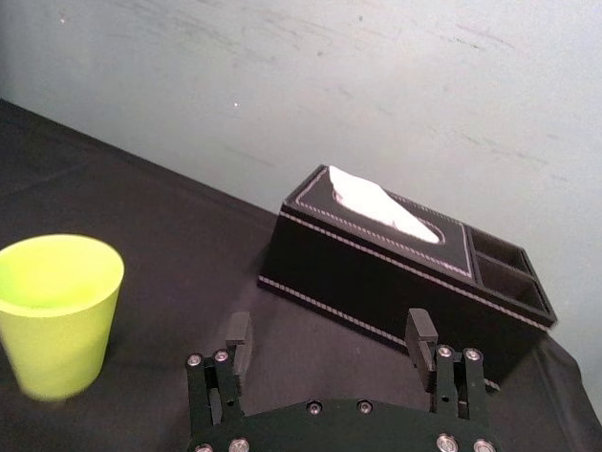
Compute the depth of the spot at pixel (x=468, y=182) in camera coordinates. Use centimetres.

Looks like 65.7 centimetres.

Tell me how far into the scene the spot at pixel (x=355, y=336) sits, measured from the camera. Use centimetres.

About 34.8 centimetres from the camera.

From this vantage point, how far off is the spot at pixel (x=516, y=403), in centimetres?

The depth is 33.5 centimetres.

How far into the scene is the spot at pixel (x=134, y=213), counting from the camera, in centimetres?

Looks like 40.8 centimetres.

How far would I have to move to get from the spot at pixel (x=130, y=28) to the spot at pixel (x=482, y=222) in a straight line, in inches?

Estimated: 29.9 inches.

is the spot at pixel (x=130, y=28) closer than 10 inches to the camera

No.

